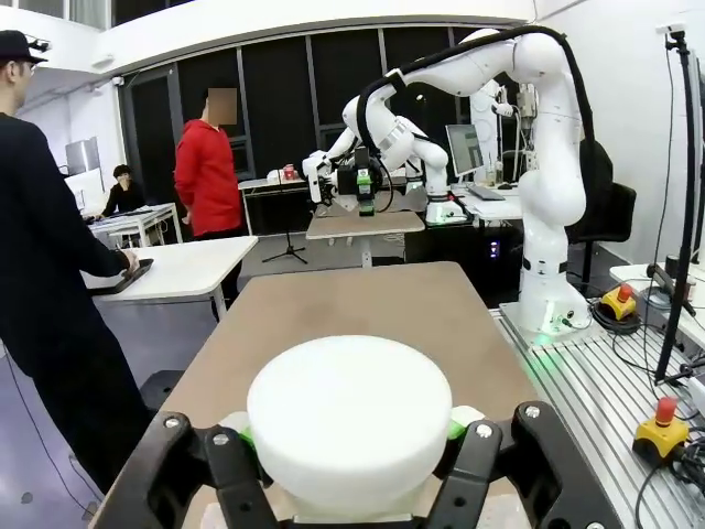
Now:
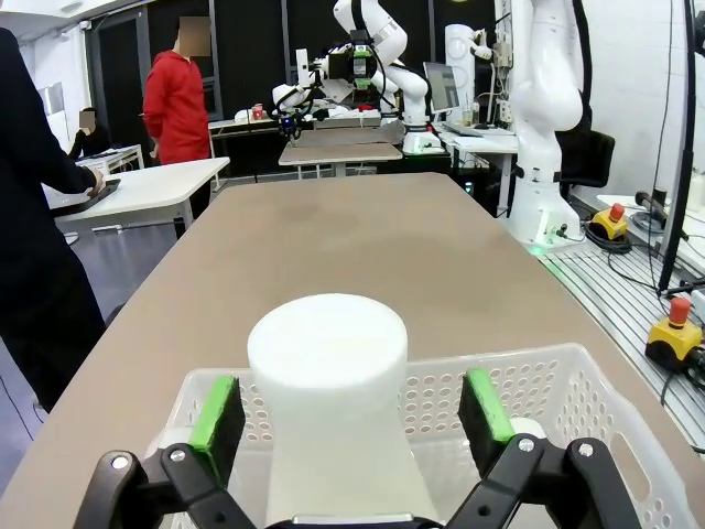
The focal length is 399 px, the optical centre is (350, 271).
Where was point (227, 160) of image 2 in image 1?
[255, 240]
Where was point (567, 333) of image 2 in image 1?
hidden
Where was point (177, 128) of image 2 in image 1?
[209, 197]
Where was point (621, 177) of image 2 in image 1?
[645, 230]
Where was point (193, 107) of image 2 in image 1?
[224, 176]
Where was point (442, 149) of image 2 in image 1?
[464, 217]
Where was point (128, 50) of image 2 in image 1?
[160, 107]
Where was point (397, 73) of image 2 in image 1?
[418, 144]
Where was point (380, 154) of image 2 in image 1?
[404, 226]
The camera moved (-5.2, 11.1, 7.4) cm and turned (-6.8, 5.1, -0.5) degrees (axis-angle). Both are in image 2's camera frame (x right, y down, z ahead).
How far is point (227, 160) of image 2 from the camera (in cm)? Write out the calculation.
Match in image 1: (255, 240)
Lens distortion: too large to triangulate
Depth by eye ≈ 144.6 cm
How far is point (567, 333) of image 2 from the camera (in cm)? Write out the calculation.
Match in image 1: hidden, so can't triangulate
Depth by eye ≈ 38.9 cm
